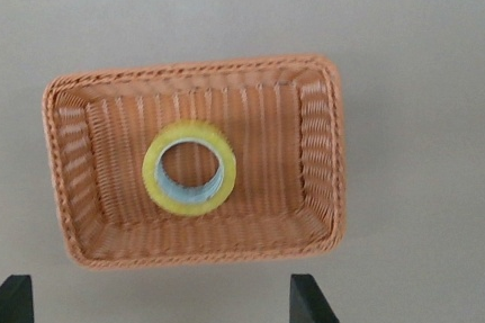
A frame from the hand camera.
> Measure the width of the tape at (176, 198) from the image.
Looks like 11.3 cm.
> Would the brown basket at (275, 106) go between two walls 20 cm apart?
nope
> Tell me how far into the scene the tape at (176, 198) sits, measured from the camera.
That's 54.2 cm.
> I need the length of the brown basket at (275, 106).
Around 34.1 cm long.
